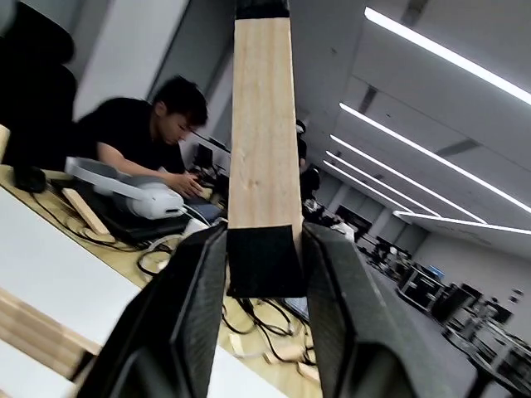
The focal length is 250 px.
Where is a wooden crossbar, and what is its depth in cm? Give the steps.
Location: (264, 124)
Edges: (231, 150), (296, 148)
Size in pixels = √((296 − 231)² + (150 − 148)²) = 65 px
Real size ≈ 2.8 cm
Depth = focal length × real size / size in pixels = 250 × 2.8 / 65 = 10.8 cm
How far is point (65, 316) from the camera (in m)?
0.329
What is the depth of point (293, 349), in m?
0.539
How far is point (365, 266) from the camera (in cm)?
6.5
